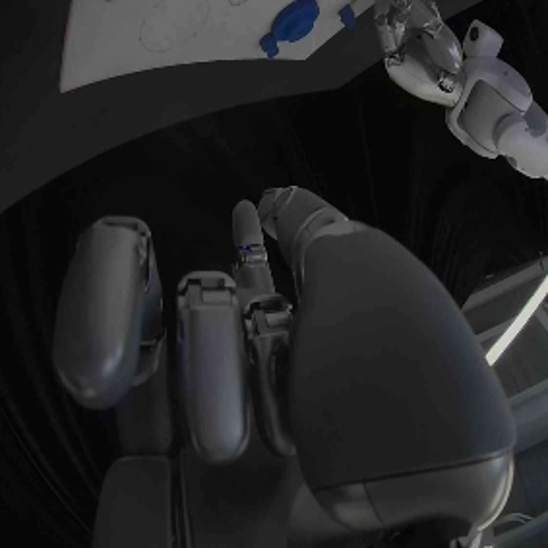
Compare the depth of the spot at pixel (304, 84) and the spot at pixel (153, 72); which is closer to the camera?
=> the spot at pixel (153, 72)
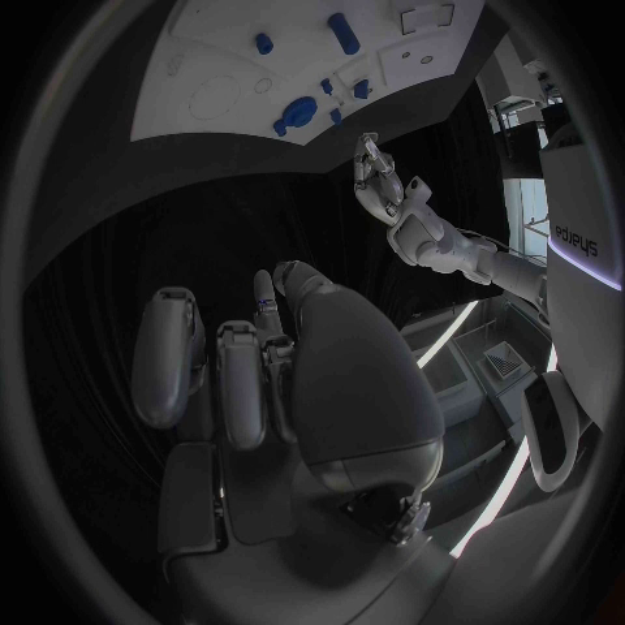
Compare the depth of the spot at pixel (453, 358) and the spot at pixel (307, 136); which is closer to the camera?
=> the spot at pixel (307, 136)
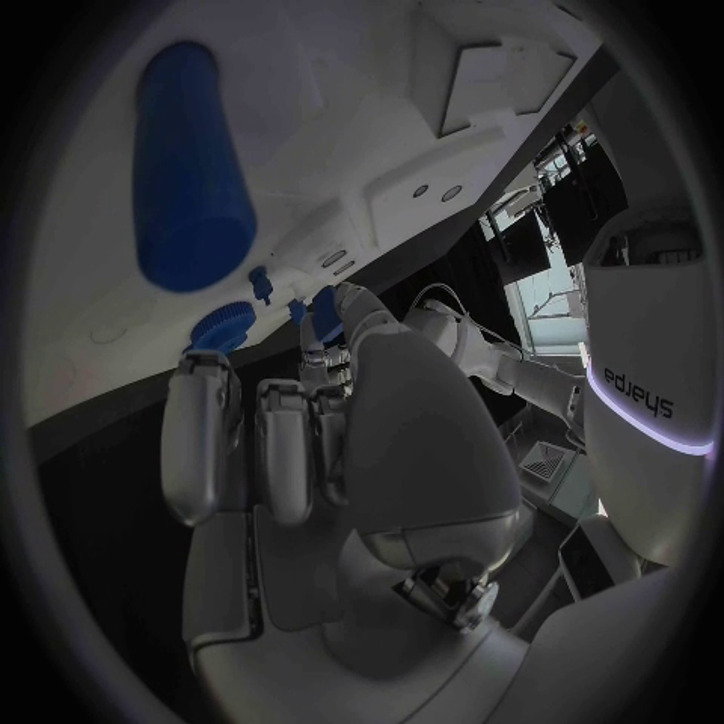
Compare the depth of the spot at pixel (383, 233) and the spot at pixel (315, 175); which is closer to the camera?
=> the spot at pixel (315, 175)
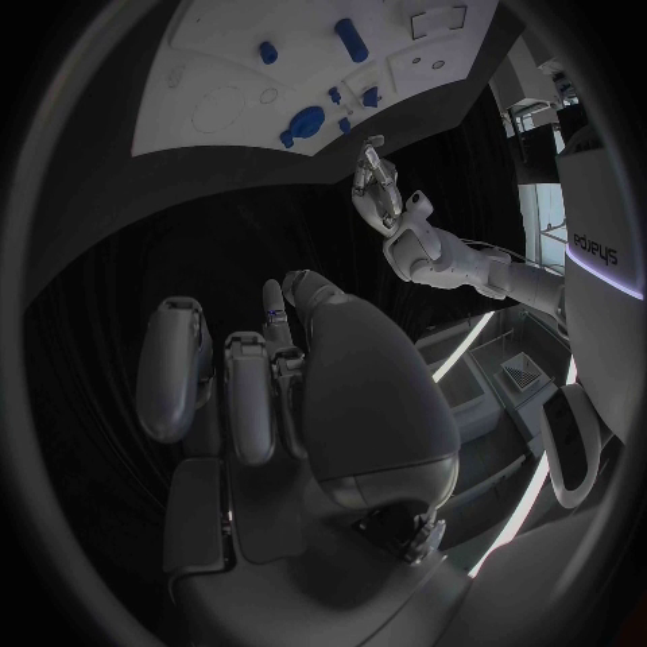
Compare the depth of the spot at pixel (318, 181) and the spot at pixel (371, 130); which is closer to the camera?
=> the spot at pixel (371, 130)
